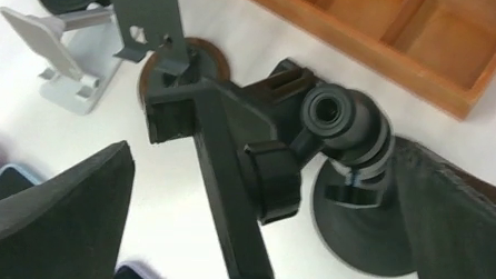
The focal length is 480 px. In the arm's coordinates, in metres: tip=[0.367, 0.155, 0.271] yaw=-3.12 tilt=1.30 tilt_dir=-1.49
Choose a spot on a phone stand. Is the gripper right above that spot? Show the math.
Phone stand: pixel (79, 71)
Where the gripper would land: (332, 243)
Gap right in the image: about -0.228 m
Gap up in the image: about 0.158 m
Image right, in the arm's axes = (cos(yaw), sin(yaw)) = (cos(-3.12), sin(-3.12)) = (-1.000, -0.022)
Image up, in the arm's axes = (-sin(yaw), cos(yaw)) = (0.022, -1.000)
Move = gap right * image right + gap up * image up = -0.228 * (-1.000, -0.022) + 0.158 * (0.022, -1.000) = (0.231, -0.153) m
Target = tip + move = (0.367, 0.155) + (0.231, -0.153) = (0.598, 0.002) m
Length of the move = sqrt(0.231^2 + (-0.153)^2) = 0.277 m
Lined up (within 0.02 m)? 0.277 >= 0.02, so no
